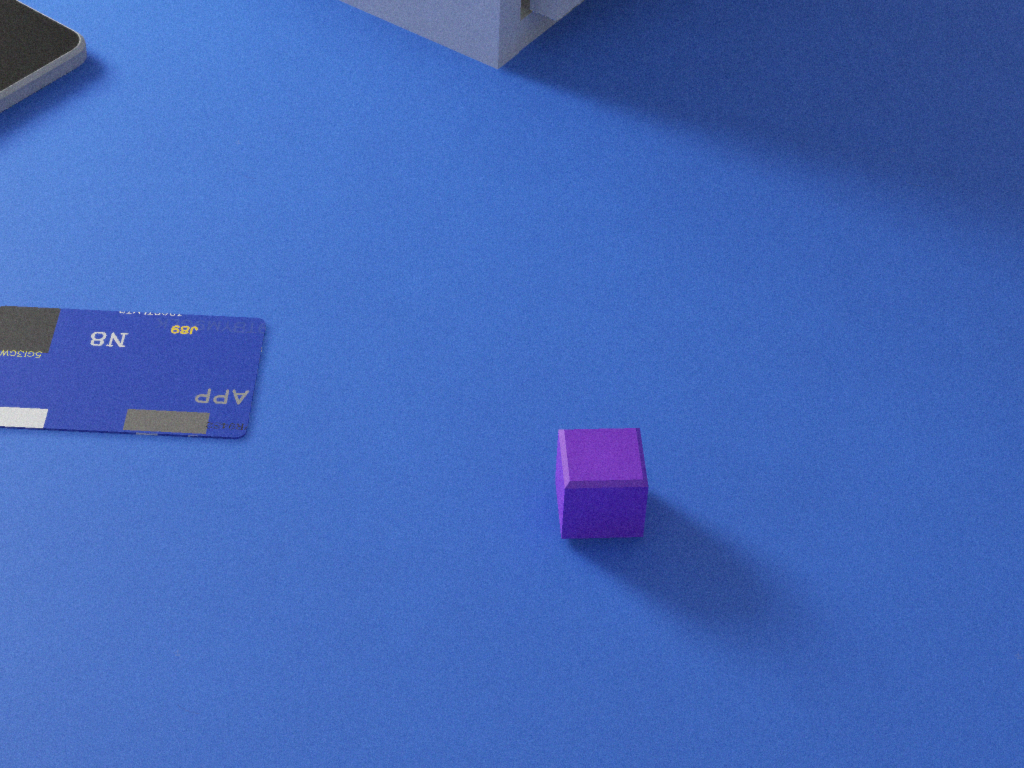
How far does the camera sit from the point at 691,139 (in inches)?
29.89

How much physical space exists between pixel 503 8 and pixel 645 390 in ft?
0.586

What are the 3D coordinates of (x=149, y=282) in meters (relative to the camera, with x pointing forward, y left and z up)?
(0.694, 0.117, 0.033)

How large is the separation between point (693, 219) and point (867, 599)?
17.2 cm

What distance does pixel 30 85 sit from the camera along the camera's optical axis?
0.762 m

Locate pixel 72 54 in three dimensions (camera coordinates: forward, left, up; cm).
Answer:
(77.3, 15.7, 11.8)

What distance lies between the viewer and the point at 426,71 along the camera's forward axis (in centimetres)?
78.4

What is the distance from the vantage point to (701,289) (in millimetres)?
700

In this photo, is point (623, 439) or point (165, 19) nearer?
point (623, 439)

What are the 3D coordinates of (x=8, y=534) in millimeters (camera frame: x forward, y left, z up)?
(612, 143, -43)

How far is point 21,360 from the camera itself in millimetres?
664

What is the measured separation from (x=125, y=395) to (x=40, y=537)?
6.1 centimetres

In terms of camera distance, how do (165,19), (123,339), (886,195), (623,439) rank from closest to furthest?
(623,439), (123,339), (886,195), (165,19)

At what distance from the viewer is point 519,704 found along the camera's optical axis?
1.881ft

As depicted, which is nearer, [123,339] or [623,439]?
[623,439]

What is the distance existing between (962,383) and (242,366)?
0.732 feet

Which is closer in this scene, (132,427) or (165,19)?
(132,427)

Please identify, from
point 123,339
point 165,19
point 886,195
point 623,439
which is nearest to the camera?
point 623,439

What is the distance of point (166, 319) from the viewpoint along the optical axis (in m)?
0.680

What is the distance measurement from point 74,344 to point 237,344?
50mm

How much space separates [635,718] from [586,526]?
6.5 cm

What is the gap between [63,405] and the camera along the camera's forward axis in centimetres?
65.0

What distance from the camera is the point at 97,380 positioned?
65.9 centimetres
